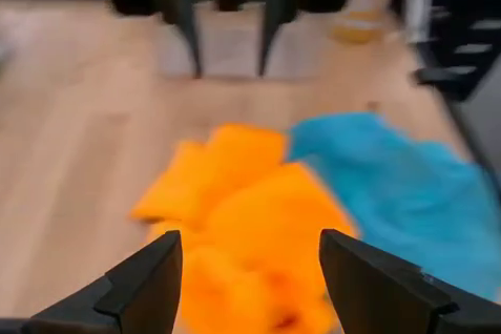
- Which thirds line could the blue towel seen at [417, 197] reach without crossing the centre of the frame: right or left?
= right
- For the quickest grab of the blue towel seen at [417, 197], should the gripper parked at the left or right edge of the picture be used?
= right
